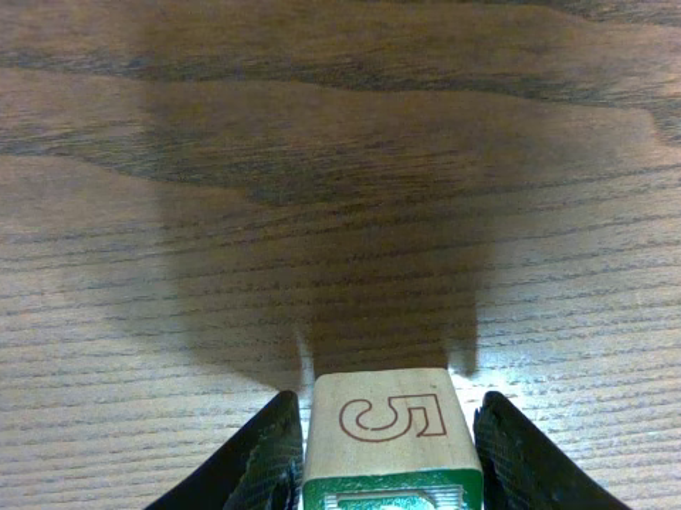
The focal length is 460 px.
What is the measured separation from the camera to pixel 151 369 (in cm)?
10.3

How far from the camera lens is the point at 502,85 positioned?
82 millimetres

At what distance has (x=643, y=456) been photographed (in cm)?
10.8

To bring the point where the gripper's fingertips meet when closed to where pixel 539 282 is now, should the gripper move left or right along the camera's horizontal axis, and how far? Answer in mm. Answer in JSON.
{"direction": "right", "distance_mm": 34}

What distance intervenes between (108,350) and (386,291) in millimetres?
60

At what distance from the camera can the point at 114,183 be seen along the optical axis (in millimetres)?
90

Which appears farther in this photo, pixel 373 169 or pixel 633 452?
pixel 633 452

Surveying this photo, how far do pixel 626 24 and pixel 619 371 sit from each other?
7.4 centimetres

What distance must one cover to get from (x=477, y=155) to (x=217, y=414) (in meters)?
0.079

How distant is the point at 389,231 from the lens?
0.091 m

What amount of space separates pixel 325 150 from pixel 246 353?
0.152 ft

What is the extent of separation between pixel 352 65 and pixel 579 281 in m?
0.064

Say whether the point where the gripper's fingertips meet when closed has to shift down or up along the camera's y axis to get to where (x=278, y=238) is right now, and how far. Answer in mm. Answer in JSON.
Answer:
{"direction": "up", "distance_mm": 37}

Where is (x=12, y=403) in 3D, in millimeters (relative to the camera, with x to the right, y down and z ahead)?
(-71, 32, 107)

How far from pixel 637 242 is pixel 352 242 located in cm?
6.0

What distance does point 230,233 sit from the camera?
93 millimetres

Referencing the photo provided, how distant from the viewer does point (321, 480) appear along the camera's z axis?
0.075 m

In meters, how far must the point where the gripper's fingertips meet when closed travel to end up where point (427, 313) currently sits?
0.024

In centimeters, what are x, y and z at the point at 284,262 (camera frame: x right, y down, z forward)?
(-1.1, 0.2, 9.4)

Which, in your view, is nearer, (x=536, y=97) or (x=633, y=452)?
(x=536, y=97)

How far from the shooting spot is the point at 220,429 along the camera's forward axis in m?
0.108

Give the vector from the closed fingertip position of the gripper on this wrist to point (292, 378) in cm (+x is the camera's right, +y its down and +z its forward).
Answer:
(-1.9, -0.6, 0.8)

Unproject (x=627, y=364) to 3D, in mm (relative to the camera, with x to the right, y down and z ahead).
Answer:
(66, 25, 100)

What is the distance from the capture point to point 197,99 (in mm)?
85

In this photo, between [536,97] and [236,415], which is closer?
[536,97]
